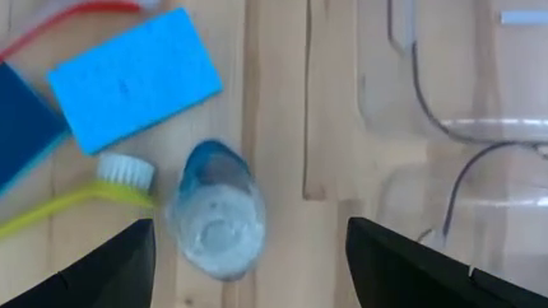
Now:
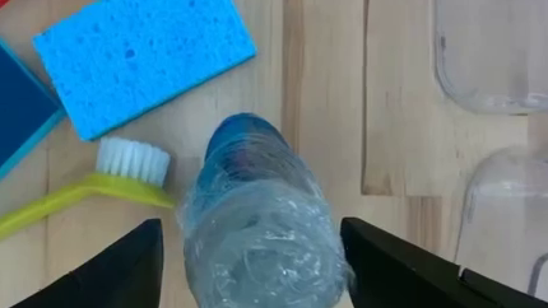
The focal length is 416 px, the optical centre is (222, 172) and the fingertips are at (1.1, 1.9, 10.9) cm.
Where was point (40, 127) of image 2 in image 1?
[48, 144]
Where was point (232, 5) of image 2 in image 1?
[204, 52]
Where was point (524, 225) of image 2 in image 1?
[420, 223]
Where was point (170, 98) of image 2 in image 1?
[155, 122]
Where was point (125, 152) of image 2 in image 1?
[119, 164]
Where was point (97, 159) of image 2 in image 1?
[97, 170]
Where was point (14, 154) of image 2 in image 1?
[26, 165]
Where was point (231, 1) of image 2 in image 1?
[203, 49]
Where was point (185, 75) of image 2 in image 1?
[166, 105]
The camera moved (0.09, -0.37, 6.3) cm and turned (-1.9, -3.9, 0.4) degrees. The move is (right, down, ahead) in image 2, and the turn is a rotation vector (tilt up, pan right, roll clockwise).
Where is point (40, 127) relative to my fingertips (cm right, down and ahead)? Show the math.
Same point in image 1: (48, 144)
Lens distortion: small
Without the rotation = (48, 144) rotated by (1.9, 3.9, -0.4) degrees = (80, 132)
Disparity in x = 80 - 40 = 40 px
Pixels from centre = 80 - 222 = -142 px
Depth = (focal length · move right - pixels from centre · move ahead) / disparity = (416 · 0.09 - (-142) · 6.3) / 40 = (37.44 - (-894.6)) / 40 = 932.04 / 40 = 23.3 cm
Right of the camera = (x - centre x) · depth / focal length = (40 - 222) · 23.3 / 416 = -10.2 cm
Down from the camera = (y - centre y) · depth / focal length = (127 - 172) · 23.3 / 416 = -2.5 cm
From the fingertips = (right, down, depth) - fingertips = (-10.2, -2.5, 23.3) - (1.1, 1.9, 10.9) = (-11.3, -4.4, 12.4) cm
Between the fingers? no
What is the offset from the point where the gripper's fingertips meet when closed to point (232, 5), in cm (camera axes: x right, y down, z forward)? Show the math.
Same point in image 1: (204, 52)
Lens distortion: small
Without the rotation = (204, 52) rotated by (1.9, 3.9, -0.4) degrees = (231, 37)
Disparity in y = 37 - 5 = 32 px
Pixels from centre = 37 - 172 = -135 px
Depth = (focal length · move down - pixels from centre · move ahead) / disparity = (416 · (-0.37) - (-135) · 6.3) / 32 = (-153.92 - (-850.5)) / 32 = 696.58 / 32 = 21.8 cm
Right of the camera = (x - centre x) · depth / focal length = (232 - 222) · 21.8 / 416 = 0.5 cm
Down from the camera = (y - centre y) · depth / focal length = (5 - 172) · 21.8 / 416 = -8.8 cm
From the fingertips = (right, down, depth) - fingertips = (0.5, -8.8, 21.8) - (1.1, 1.9, 10.9) = (-0.6, -10.7, 10.9) cm
Between the fingers? no
